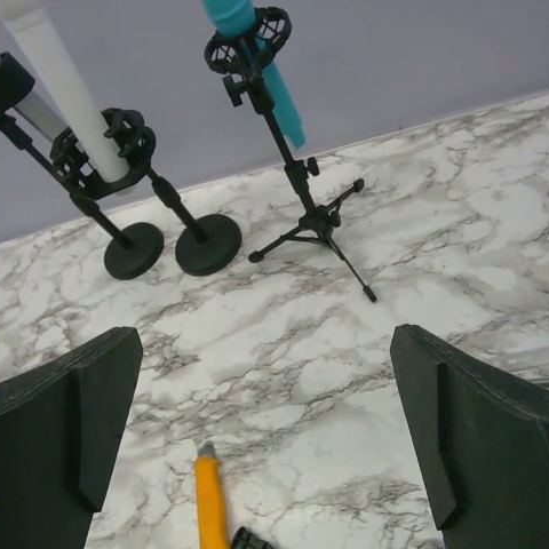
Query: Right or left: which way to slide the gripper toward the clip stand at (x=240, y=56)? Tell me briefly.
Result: Relative to my fingers, the clip stand at (x=240, y=56) is on my left.
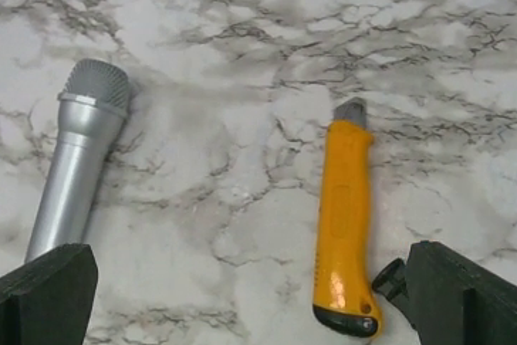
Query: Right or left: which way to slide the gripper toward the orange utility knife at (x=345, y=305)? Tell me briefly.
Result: Relative to my fingers, the orange utility knife at (x=345, y=305) is on my right.
